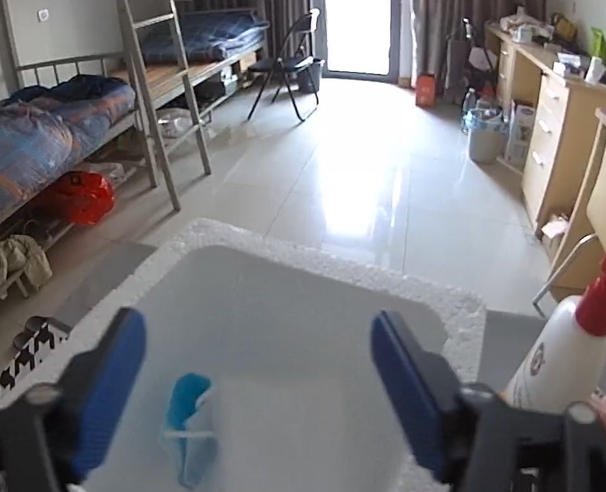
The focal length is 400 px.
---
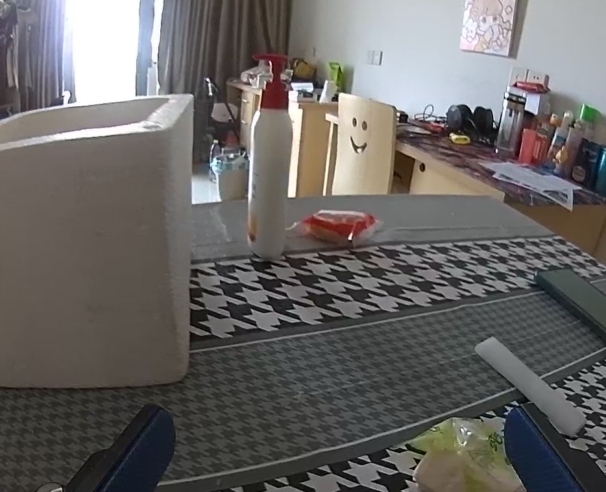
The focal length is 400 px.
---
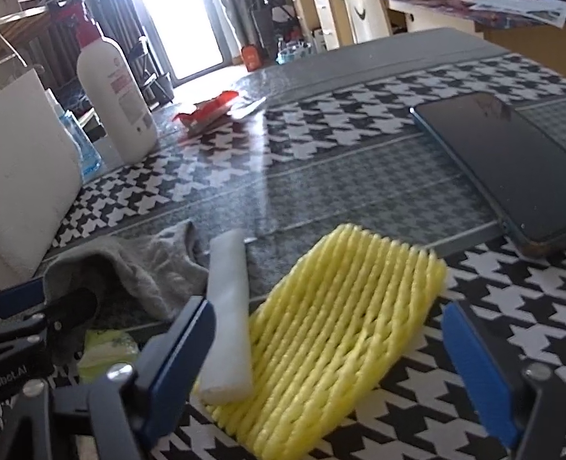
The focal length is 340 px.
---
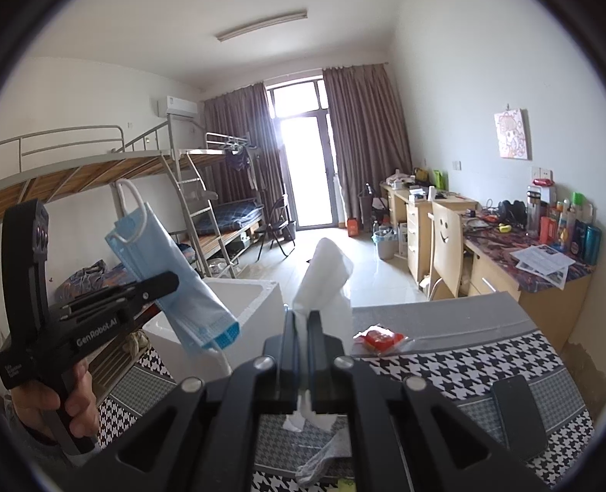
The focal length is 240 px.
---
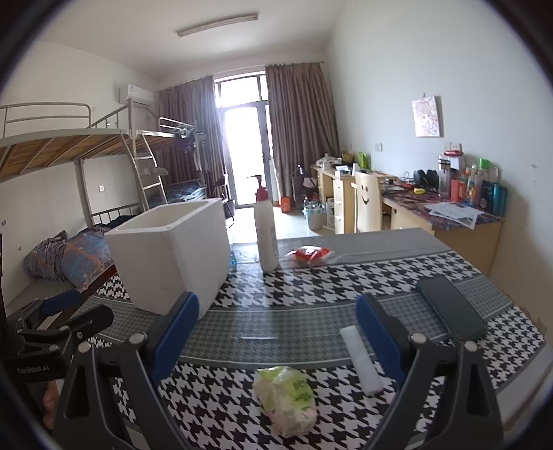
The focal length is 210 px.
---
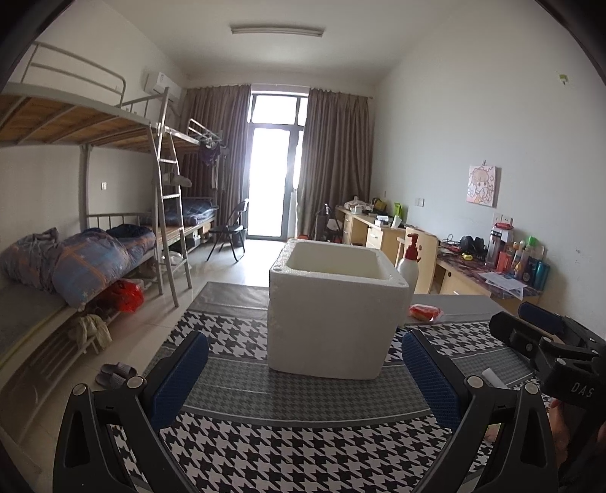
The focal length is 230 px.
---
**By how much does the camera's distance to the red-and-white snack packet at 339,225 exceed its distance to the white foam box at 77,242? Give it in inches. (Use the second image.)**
10.2 in.

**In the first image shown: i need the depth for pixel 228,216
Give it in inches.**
72.1 in.

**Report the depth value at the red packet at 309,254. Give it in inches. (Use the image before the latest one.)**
17.7 in.

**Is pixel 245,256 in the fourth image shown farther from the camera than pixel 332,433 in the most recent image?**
Yes.

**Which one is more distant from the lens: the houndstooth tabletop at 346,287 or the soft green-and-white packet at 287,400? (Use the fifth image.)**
The houndstooth tabletop.

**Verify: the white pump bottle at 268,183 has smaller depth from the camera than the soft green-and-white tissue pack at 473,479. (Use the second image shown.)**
No.

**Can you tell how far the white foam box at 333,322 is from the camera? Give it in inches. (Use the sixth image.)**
11.1 in.

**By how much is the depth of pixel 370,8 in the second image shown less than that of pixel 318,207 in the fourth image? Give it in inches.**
71.9 in.

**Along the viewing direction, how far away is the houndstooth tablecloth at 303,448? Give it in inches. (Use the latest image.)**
7.5 in.

